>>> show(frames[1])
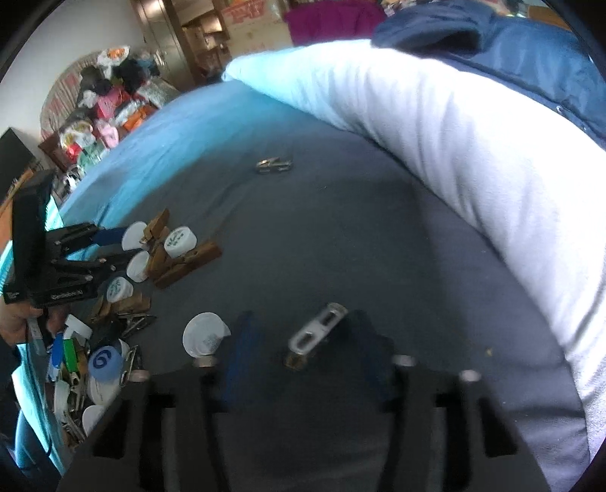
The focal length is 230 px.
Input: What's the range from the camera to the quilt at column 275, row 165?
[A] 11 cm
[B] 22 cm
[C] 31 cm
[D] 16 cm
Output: B
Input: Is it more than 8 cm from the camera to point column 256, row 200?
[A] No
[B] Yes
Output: B
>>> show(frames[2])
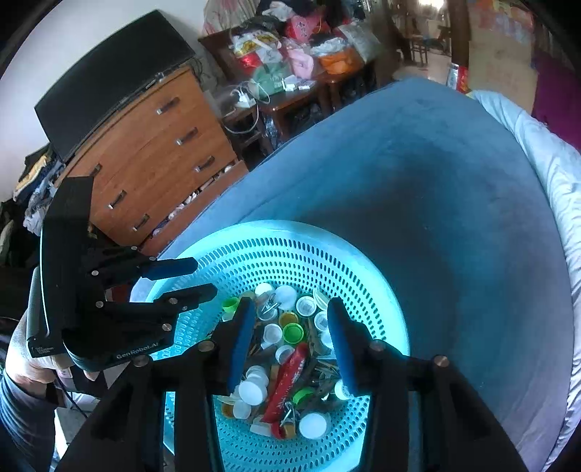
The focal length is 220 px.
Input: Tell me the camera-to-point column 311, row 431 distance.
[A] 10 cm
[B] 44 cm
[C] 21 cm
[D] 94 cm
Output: C
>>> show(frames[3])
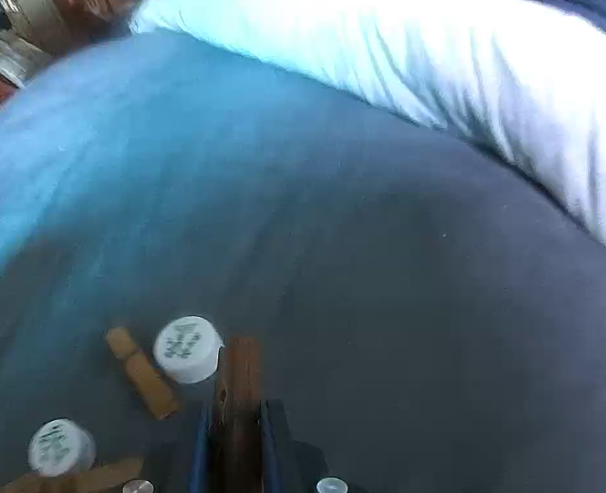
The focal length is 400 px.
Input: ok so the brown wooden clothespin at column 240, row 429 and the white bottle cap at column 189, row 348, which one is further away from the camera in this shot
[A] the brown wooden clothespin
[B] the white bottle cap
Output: B
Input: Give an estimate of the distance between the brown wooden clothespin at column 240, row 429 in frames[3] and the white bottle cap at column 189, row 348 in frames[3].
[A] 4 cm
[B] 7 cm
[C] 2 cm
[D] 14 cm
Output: B
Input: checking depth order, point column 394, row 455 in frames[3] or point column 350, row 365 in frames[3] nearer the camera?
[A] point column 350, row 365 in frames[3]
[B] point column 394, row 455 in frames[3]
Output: B
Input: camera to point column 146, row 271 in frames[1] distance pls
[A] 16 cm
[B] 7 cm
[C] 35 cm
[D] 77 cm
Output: A
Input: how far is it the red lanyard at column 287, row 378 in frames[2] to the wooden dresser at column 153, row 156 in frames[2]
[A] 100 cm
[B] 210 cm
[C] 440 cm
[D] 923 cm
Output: A
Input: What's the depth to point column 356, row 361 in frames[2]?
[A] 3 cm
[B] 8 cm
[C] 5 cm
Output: B
